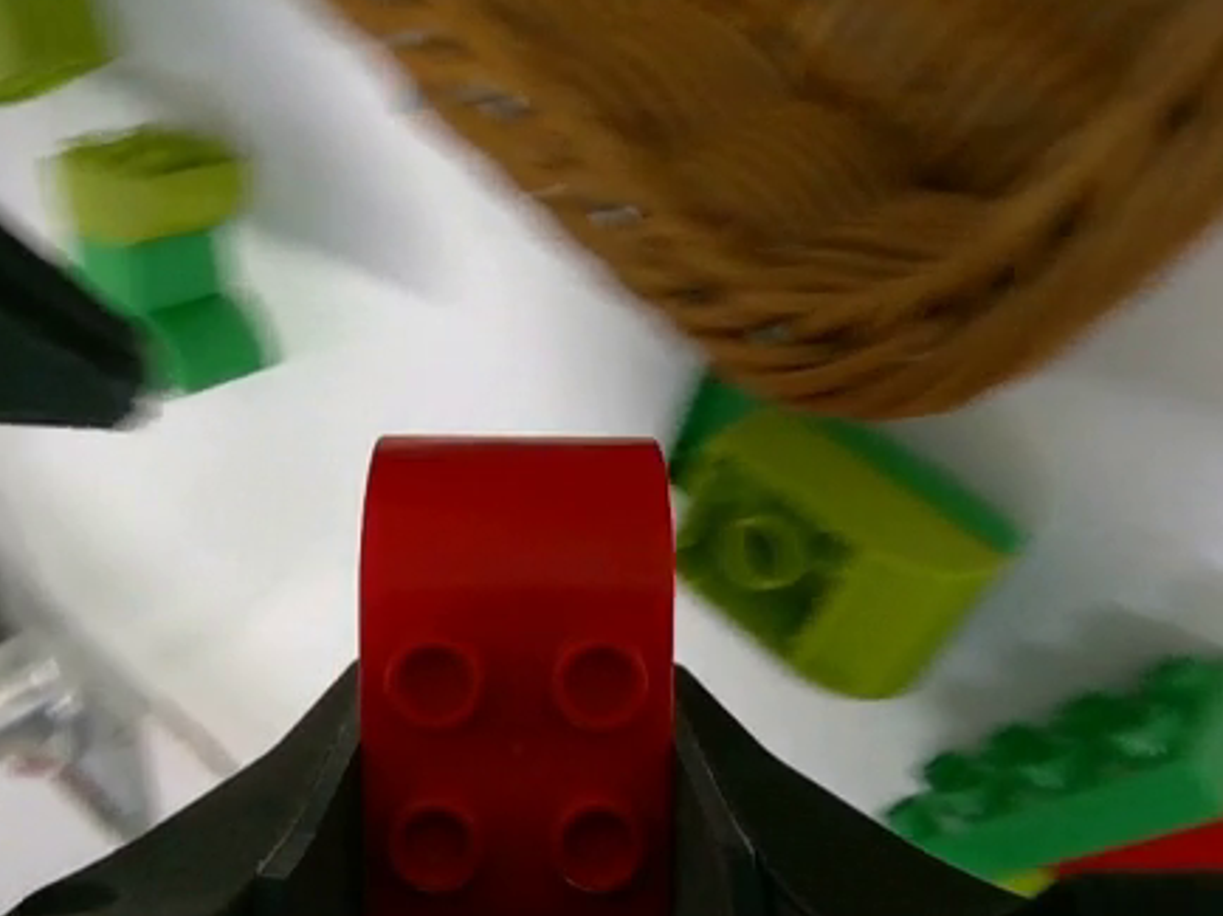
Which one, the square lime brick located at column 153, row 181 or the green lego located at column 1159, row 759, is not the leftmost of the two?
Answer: the green lego
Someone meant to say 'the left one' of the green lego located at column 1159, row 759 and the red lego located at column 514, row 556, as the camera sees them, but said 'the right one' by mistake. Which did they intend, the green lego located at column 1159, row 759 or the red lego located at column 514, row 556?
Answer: the red lego
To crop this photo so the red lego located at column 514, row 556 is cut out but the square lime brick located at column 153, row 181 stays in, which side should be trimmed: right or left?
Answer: right
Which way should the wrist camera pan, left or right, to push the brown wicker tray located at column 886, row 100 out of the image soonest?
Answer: left
